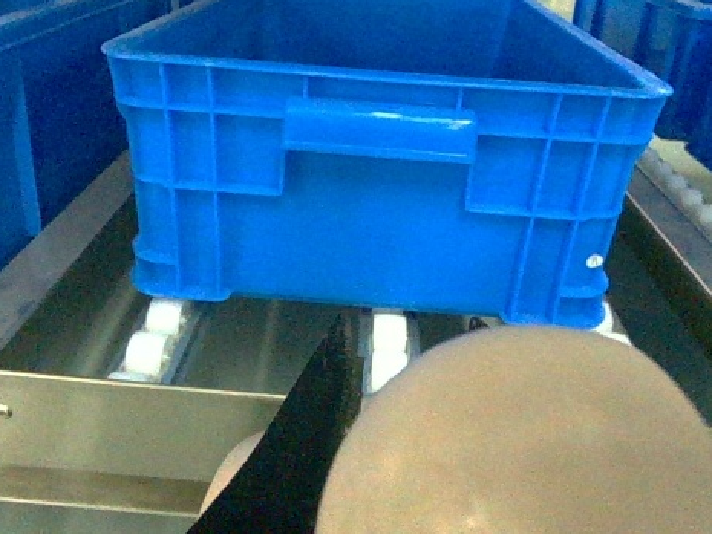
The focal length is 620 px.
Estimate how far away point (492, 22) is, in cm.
72.5
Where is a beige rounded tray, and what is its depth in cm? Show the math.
Location: (530, 442)
Opposite edges: (349, 429), (711, 429)
Apparent span = 711 - 349 = 362 px
Actual span: about 4.2 cm
Distance from the camera = focal length * actual span / apparent span = 620 * 4.2 / 362 = 7.2 cm
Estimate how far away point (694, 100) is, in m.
0.74
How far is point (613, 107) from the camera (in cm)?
33.4
